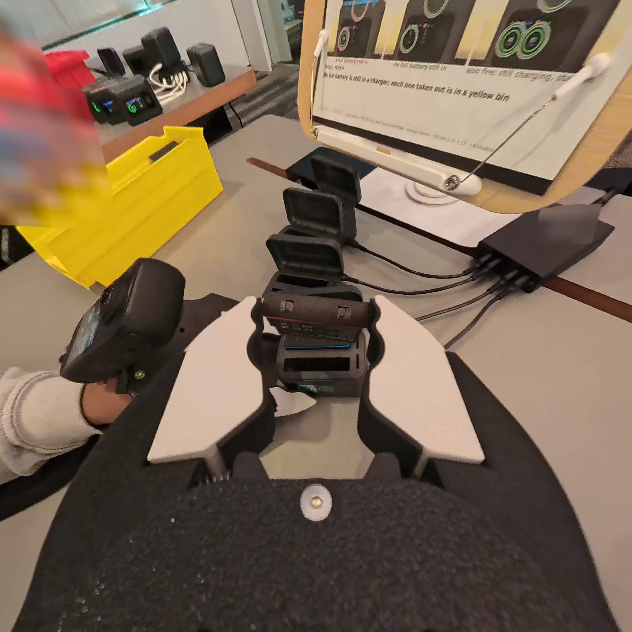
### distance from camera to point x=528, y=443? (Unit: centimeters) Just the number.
6.3

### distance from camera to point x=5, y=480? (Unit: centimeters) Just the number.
23.4

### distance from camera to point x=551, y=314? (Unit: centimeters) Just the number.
25.0

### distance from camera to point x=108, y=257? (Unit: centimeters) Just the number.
38.4

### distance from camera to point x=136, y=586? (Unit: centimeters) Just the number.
4.0

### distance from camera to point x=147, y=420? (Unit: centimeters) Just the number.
6.8

